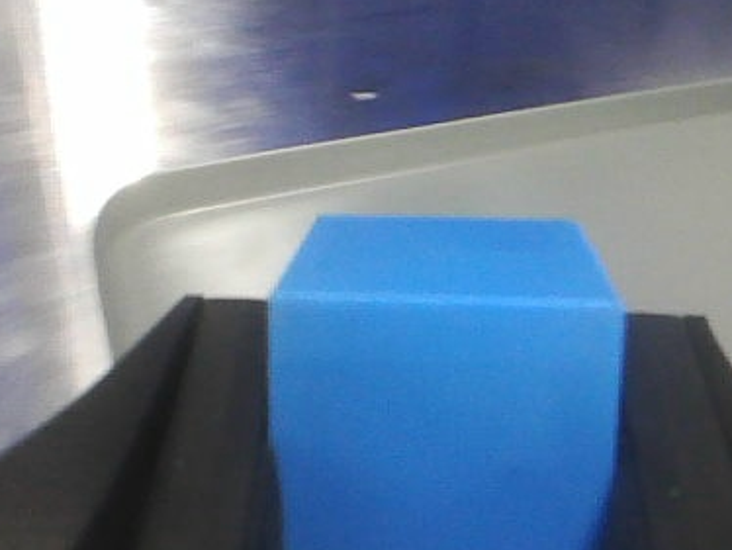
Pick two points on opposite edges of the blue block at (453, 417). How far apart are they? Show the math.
True size ≈ 3.4 cm
Edges: (271, 415), (619, 420)
Apparent size = √((619 − 271)² + (420 − 415)²) = 348 px
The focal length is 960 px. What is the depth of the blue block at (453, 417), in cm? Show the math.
Depth = focal length × true size / apparent size = 960 × 3.4 / 348 = 9.4 cm
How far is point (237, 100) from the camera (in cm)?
42.3
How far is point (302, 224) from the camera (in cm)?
37.7
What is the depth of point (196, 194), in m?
0.37
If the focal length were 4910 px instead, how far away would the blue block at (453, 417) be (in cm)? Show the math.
Depth = focal length × true size / apparent size = 4910 × 3.4 / 348 = 48.0 cm
